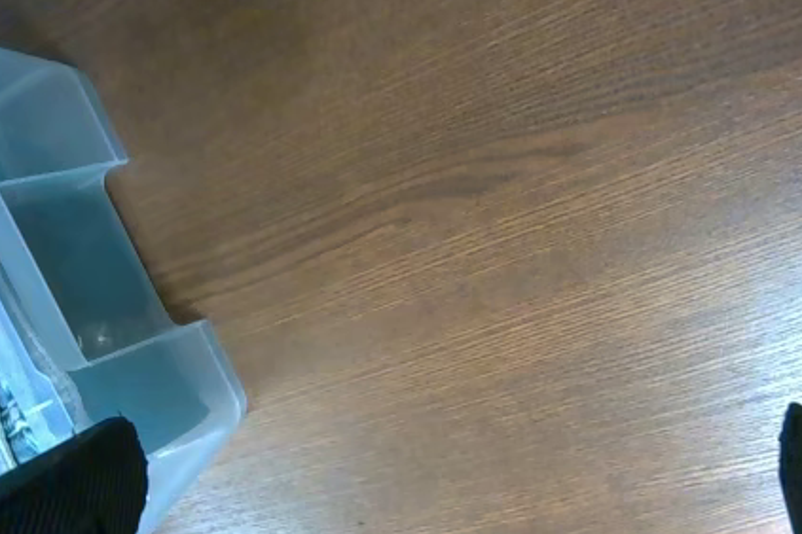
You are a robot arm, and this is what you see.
> Say the depth of the container seen at 31,178. Measure in m. Leave out the unit.
0.299
> Should the TCP slide left or right to align with the container seen at 31,178?
left
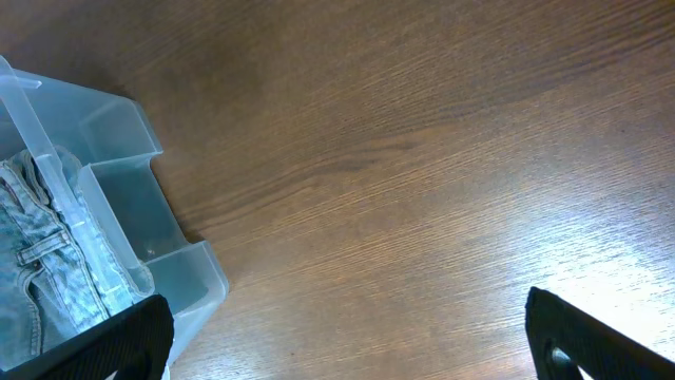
> Say the depth of the container seen at 61,114. Measure in m. Leave out the unit.
0.310
> Should the TCP slide left or right to align with the container seen at 61,114?
left
